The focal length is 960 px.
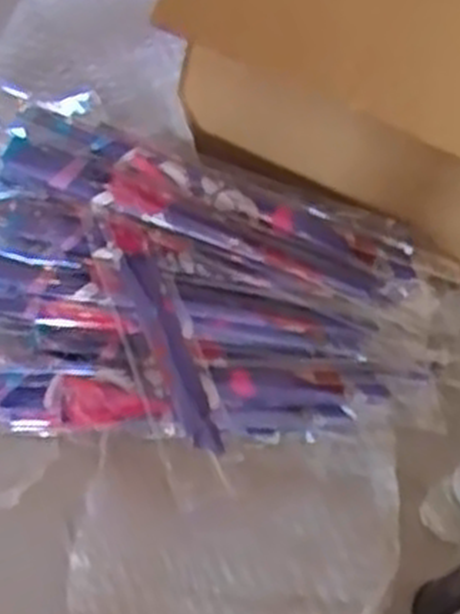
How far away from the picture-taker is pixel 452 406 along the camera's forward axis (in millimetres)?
1230

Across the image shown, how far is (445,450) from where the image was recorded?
1212 millimetres

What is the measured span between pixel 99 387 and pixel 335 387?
284mm

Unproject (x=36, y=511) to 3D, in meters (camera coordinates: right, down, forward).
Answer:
(-0.219, 0.228, 1.116)

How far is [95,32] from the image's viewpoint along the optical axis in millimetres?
1444

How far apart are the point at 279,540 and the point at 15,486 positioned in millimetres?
302

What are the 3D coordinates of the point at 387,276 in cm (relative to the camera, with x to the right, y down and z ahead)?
(19.7, -4.0, 123.1)

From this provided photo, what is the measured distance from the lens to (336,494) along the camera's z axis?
114.6 cm

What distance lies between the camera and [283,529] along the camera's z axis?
1.124 m

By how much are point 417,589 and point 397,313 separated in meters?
0.311

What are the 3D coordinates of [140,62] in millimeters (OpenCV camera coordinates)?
(-130, -358, 1375)

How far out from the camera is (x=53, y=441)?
3.731 feet

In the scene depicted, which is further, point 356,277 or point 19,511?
point 356,277

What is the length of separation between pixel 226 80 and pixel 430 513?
1.857ft

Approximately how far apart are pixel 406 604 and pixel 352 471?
147 millimetres

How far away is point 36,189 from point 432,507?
61.5 centimetres

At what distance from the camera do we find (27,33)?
141.3 centimetres

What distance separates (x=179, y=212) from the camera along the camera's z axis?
1.232 meters

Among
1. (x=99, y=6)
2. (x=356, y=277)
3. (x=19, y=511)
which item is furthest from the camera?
(x=99, y=6)

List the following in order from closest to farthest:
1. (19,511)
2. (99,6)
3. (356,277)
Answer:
(19,511), (356,277), (99,6)

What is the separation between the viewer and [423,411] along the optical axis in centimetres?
121.6

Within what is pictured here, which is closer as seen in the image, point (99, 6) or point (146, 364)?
point (146, 364)
